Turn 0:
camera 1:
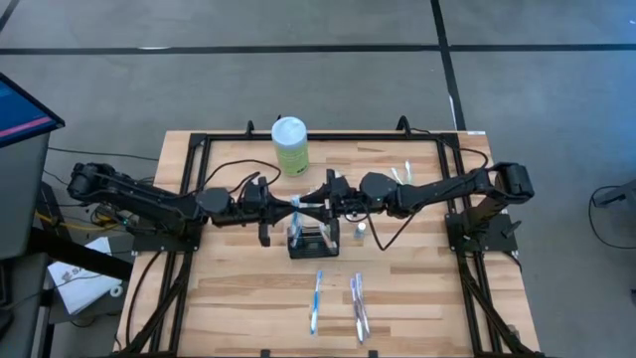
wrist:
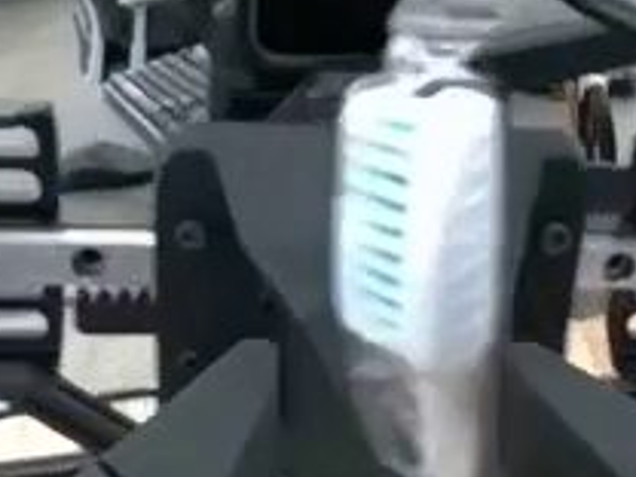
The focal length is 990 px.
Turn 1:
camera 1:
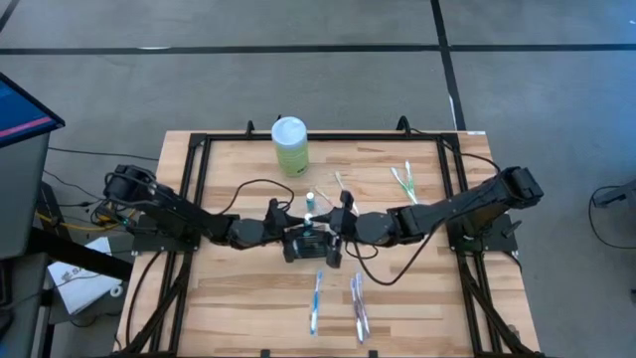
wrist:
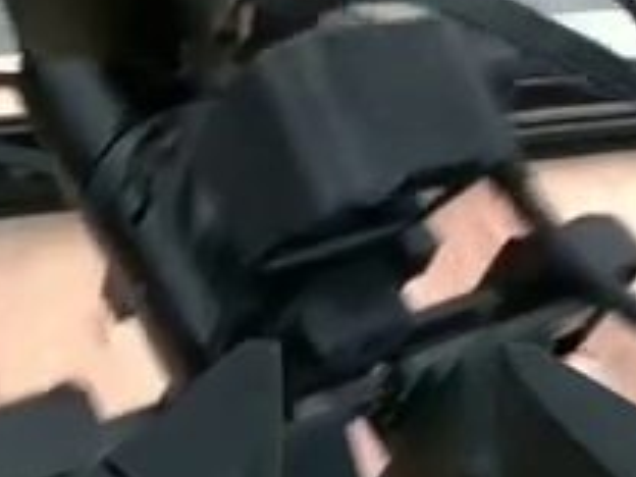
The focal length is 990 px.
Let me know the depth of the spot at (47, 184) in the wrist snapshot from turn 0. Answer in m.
0.189 m

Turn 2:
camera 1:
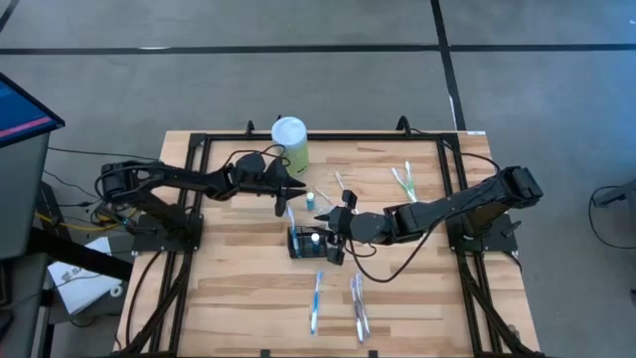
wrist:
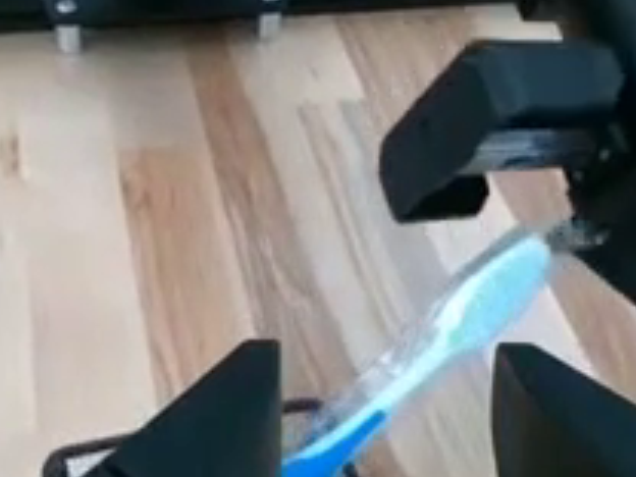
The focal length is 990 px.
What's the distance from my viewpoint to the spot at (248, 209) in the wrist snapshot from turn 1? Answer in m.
0.188 m

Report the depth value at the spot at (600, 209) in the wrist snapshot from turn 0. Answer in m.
0.197 m

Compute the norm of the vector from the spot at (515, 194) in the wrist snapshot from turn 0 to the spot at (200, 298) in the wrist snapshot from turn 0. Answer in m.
0.057 m

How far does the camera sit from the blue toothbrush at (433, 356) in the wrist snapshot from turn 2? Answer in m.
0.219 m

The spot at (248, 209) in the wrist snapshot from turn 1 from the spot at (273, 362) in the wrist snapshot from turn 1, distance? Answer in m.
0.091 m

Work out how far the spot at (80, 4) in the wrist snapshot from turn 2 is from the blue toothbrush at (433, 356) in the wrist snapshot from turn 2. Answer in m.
0.347 m

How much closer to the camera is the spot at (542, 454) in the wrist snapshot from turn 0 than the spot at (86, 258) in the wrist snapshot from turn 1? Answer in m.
0.428 m

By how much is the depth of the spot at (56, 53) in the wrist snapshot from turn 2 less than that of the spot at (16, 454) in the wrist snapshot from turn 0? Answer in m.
0.148 m

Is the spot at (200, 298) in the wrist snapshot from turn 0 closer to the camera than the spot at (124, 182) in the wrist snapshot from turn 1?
yes

